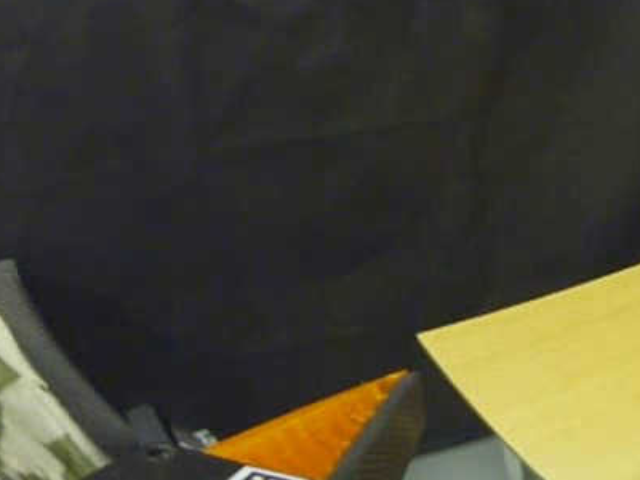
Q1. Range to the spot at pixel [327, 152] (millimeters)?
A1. 582

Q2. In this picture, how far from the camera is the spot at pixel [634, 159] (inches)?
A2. 23.2

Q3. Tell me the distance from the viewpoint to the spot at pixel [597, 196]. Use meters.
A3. 0.623

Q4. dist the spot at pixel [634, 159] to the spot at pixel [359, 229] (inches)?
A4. 15.5

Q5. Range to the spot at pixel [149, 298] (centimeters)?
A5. 67.5

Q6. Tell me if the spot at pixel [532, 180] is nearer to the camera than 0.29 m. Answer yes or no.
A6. no

